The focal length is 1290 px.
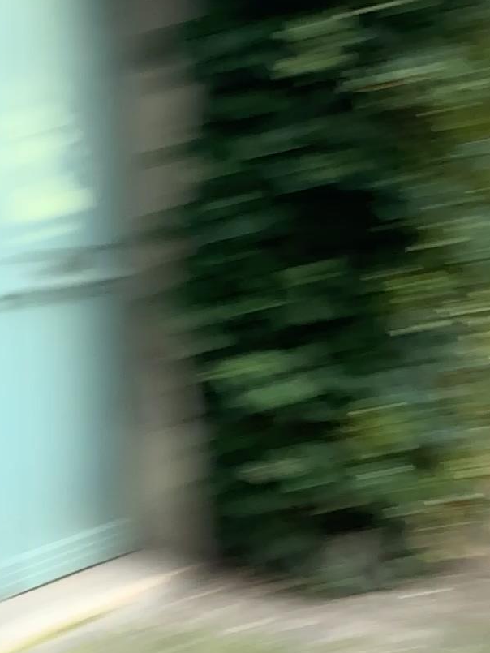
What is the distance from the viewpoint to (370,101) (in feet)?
12.2

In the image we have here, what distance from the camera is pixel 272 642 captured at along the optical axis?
11.1 feet

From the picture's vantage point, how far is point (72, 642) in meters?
3.33

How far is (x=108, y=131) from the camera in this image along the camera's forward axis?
350 cm

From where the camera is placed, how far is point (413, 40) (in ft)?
11.9

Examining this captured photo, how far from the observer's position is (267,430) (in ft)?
13.0

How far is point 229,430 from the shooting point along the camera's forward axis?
3871mm

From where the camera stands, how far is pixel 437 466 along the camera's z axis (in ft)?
12.6

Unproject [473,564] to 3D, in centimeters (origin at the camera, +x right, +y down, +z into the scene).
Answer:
(72, 75, 409)

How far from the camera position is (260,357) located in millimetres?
3769
